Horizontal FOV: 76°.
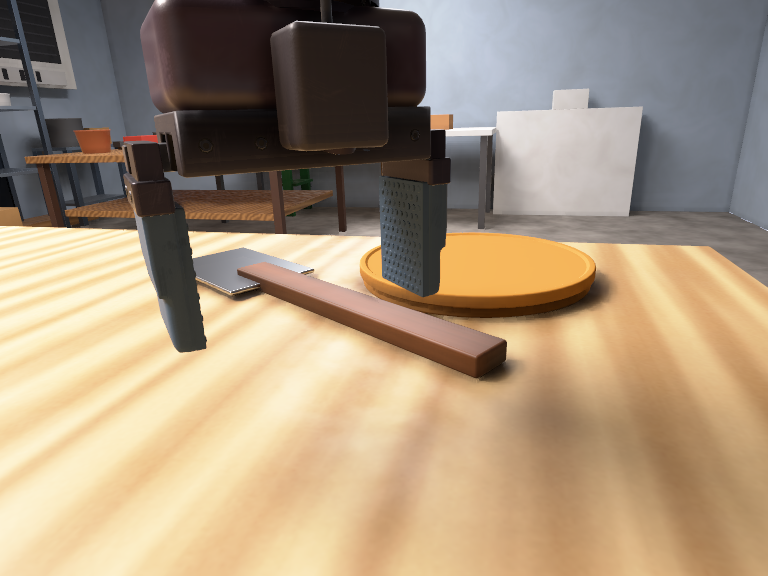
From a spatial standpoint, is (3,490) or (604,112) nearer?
(3,490)

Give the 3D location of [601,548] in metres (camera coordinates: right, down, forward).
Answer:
(0.071, 0.086, 0.161)

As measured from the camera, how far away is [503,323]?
1.108 ft

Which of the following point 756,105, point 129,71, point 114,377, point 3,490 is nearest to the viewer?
point 3,490

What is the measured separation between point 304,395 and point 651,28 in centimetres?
574.7

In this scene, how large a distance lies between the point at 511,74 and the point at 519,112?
1.685 feet

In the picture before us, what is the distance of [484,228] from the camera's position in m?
4.68

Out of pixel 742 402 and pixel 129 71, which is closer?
pixel 742 402

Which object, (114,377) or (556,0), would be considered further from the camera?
(556,0)

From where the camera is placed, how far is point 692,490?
0.604ft

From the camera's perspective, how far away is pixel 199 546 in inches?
6.58

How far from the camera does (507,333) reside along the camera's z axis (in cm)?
32.2

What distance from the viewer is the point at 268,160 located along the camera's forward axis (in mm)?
165

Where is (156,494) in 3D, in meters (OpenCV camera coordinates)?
(-0.089, 0.081, 0.191)

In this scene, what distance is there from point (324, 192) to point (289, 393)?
435.5 cm

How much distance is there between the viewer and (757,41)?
14.856 ft

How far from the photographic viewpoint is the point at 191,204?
4061 millimetres

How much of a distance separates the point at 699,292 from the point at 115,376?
41.6cm

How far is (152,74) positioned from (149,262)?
0.06 metres

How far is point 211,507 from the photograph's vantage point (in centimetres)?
18.4

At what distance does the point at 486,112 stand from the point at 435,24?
1054 millimetres

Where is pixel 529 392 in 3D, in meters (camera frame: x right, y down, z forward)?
(0.075, 0.054, 0.253)

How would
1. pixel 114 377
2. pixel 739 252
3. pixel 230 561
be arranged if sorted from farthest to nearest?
pixel 739 252 → pixel 114 377 → pixel 230 561
